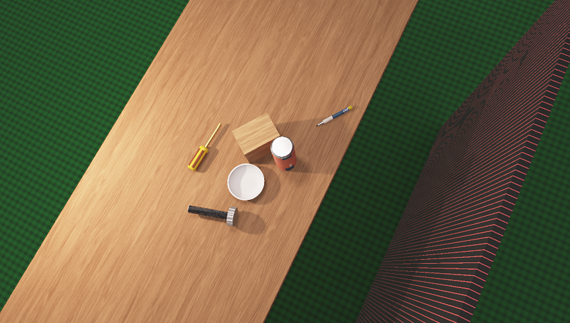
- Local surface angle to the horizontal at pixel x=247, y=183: 0°
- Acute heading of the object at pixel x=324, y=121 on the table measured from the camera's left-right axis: 28°
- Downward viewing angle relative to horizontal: 75°
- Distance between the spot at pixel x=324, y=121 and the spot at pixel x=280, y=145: 18.9 cm
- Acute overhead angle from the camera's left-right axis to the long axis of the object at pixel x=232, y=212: 10°
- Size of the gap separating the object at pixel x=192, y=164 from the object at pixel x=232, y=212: 8.9 cm
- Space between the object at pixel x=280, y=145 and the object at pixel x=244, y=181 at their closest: 4.1 cm
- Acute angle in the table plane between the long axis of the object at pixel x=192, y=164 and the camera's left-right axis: 60°
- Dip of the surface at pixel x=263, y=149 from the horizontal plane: 90°
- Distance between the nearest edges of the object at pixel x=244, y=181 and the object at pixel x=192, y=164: 8.2 cm
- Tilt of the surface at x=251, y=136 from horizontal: 0°
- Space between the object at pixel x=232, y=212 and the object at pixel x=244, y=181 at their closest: 2.0 cm
